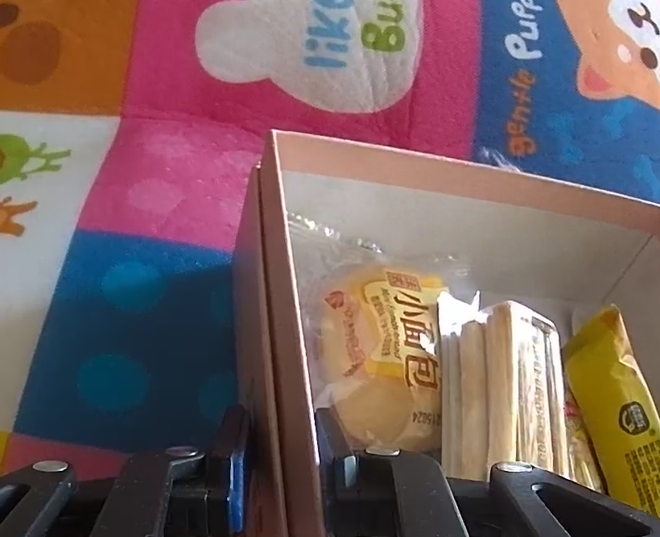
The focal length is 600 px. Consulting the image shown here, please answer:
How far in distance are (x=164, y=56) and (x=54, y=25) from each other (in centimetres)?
6.6

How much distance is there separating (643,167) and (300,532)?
0.364 metres

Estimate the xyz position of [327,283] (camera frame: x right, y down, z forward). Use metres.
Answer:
(-0.001, 0.005, 0.201)

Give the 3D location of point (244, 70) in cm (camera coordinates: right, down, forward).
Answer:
(-4.6, -10.8, 31.5)

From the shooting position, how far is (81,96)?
29.5 cm

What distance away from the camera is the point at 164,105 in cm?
30.8

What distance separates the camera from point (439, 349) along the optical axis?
0.193 metres

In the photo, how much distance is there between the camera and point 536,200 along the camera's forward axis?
222 mm

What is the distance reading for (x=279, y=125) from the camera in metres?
0.321

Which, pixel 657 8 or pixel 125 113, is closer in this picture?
pixel 125 113

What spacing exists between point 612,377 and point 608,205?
0.072 m

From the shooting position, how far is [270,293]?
0.151 metres

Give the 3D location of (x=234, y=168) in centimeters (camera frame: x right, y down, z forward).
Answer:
(-4.6, -4.9, 28.9)

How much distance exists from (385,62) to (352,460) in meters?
0.272

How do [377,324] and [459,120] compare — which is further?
[459,120]

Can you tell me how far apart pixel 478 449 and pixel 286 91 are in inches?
8.90

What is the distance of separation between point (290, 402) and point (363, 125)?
235 mm

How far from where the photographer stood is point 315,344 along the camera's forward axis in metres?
0.191

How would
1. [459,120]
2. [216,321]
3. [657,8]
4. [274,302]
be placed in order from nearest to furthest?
[274,302], [216,321], [459,120], [657,8]

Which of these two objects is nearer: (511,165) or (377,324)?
(377,324)

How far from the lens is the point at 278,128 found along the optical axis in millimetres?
321

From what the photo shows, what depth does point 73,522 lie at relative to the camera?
8.0 centimetres

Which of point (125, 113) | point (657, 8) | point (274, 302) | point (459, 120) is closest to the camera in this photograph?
point (274, 302)
